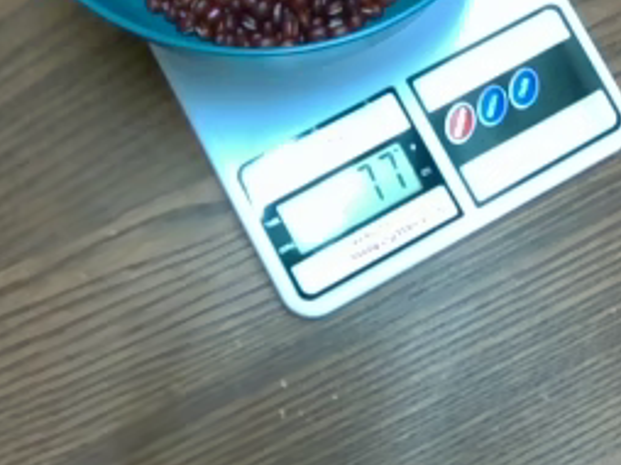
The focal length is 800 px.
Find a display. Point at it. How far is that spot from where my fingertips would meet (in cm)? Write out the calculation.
Where the fingertips would meet: pixel (338, 418), depth ~ 9.5 cm
Display: pixel (372, 184), depth ~ 29.9 cm
Forward = object depth - fingertip depth = 29.9 - 9.5 = 20.4 cm
Right of the fingertips ~ 1.1 cm
Down from the fingertips ~ -1.6 cm
Distance = sqrt(forward**2 + right**2 + down**2) = sqrt(20.4**2 + 1.1**2 + (-1.6)**2) = 20.5 cm
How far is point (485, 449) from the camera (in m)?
0.293
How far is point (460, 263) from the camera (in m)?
0.309
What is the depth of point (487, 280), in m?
0.308
